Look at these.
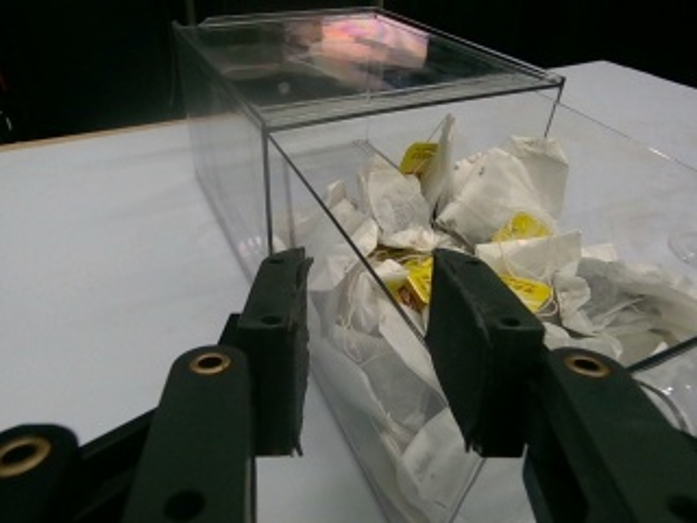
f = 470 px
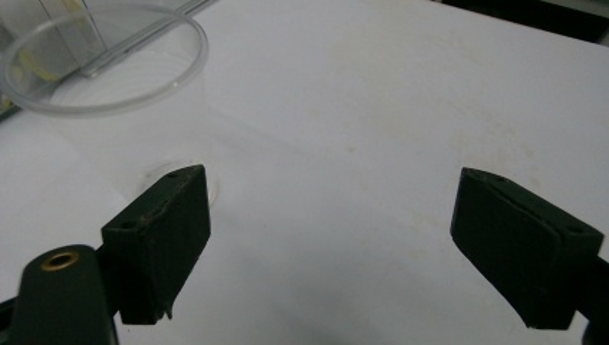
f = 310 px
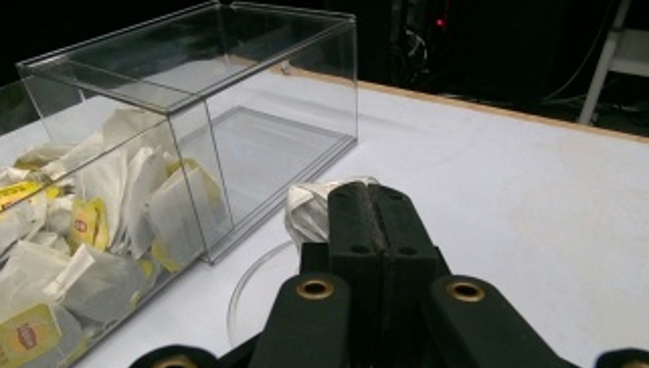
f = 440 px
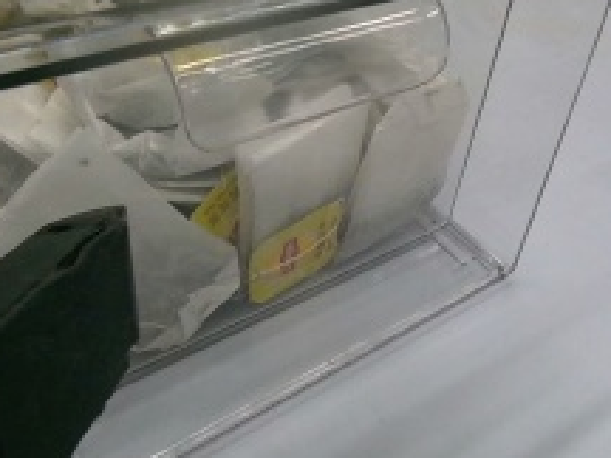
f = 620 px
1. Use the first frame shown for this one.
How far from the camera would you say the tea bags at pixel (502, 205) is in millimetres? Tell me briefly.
228 mm from the camera.
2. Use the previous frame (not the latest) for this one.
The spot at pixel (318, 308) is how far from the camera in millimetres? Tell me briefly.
It's roughly 67 mm from the lens.
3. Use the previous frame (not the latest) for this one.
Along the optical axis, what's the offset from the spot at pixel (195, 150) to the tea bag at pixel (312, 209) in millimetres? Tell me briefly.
Something like -116 mm.
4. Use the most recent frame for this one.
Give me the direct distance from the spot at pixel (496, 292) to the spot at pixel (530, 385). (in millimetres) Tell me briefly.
About 36 mm, straight-line.
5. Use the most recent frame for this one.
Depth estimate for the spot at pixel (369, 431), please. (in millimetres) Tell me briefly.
Somewhere near 165 mm.
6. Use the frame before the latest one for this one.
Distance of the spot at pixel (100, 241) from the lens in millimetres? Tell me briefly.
Approximately 239 mm.
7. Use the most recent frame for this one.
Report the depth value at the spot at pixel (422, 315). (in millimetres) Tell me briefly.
Roughly 194 mm.
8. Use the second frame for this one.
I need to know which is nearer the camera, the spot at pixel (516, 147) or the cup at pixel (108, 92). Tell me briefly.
Going with the cup at pixel (108, 92).
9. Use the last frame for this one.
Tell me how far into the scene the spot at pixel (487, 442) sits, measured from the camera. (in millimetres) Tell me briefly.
Close to 163 mm.
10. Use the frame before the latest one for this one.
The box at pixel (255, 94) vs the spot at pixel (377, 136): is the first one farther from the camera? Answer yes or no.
no
